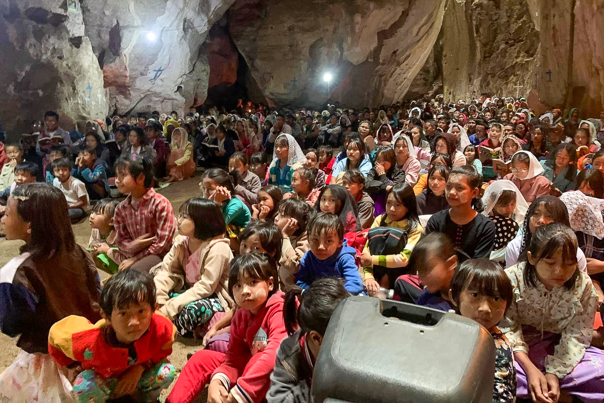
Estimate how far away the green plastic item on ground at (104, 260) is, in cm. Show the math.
Endpoints: (88, 248), (115, 273)
Actual size ≈ 29.4 cm
Size in pixels = √((115 - 88)² + (273 - 248)²) = 37 px
Focal length ≈ 420 px
Depth = focal length × actual size / size in pixels = 420 × 29.4 / 37 = 333.7 cm
